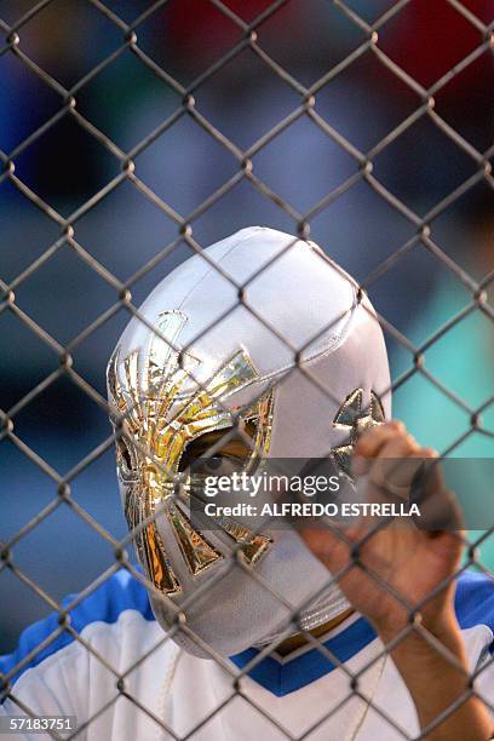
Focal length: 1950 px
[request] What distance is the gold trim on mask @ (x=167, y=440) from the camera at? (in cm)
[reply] Approx. 114.9 centimeters
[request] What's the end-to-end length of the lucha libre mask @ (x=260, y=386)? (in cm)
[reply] Approx. 25.7 centimeters
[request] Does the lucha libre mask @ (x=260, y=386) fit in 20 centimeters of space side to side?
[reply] Yes
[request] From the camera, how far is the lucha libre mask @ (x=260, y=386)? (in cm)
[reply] Approx. 115.7 centimeters
